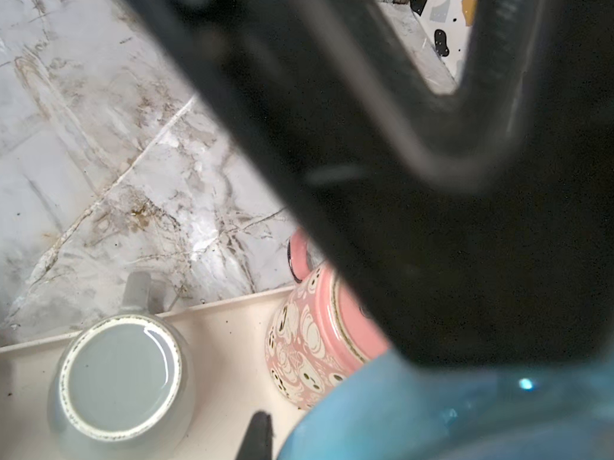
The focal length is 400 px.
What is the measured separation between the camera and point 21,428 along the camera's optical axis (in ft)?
0.81

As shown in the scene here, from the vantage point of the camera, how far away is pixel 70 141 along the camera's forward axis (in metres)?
0.34

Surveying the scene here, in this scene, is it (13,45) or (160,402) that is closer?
(160,402)

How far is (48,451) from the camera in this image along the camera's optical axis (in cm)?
24.8

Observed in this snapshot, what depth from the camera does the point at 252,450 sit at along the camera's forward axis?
0.08 m

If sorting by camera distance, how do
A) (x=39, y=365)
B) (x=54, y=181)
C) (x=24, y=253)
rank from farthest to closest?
(x=54, y=181)
(x=24, y=253)
(x=39, y=365)

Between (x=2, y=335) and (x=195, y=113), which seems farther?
(x=195, y=113)

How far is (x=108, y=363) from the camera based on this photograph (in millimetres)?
189

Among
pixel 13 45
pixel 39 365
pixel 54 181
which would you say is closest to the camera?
pixel 39 365

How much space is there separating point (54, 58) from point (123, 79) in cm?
6.4

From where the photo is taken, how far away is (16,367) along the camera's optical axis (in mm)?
259

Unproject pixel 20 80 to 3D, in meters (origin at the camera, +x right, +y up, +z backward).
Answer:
(-0.263, 0.129, -0.353)

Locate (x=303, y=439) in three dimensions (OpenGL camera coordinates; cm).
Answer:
(-0.1, -3.4, -7.3)

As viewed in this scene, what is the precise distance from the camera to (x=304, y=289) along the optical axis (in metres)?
0.25

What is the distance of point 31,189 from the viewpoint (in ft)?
1.03

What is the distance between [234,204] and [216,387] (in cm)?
15.0

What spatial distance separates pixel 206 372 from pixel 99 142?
21.3 centimetres

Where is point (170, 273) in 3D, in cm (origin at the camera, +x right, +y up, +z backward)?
(-11.1, -3.2, -32.3)

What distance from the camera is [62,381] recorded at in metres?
0.18

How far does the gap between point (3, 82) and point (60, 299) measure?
20.4 cm

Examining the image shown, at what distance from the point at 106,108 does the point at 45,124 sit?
2.12 inches

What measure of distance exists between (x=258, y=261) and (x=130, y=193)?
12.3cm

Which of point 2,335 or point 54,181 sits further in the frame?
point 54,181
